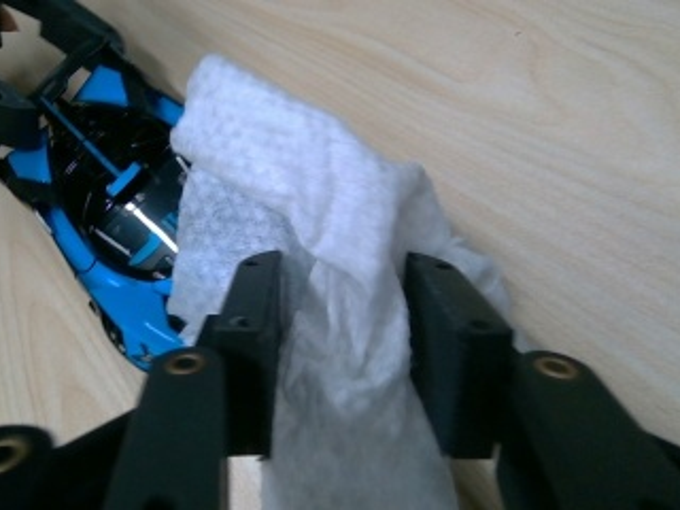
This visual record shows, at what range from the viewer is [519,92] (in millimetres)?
143

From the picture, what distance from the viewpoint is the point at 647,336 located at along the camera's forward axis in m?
0.105

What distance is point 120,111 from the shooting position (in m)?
0.156

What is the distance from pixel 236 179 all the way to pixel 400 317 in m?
0.048

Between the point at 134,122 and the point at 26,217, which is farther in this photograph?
the point at 26,217

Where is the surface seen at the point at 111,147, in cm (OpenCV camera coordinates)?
(-7.9, -3.7, 15.1)

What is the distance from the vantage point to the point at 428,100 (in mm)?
152

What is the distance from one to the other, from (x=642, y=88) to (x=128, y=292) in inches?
6.11

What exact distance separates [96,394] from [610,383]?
0.138m

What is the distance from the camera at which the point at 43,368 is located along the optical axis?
0.147 meters

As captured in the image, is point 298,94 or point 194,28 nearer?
point 298,94

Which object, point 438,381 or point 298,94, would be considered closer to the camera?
point 438,381

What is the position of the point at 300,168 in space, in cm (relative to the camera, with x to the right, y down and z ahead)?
(-0.9, -1.8, 9.9)

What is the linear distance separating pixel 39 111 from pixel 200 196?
9.0 cm

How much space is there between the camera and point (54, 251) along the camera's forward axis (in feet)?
0.562

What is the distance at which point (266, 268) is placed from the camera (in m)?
0.091

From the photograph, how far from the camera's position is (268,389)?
0.071 meters
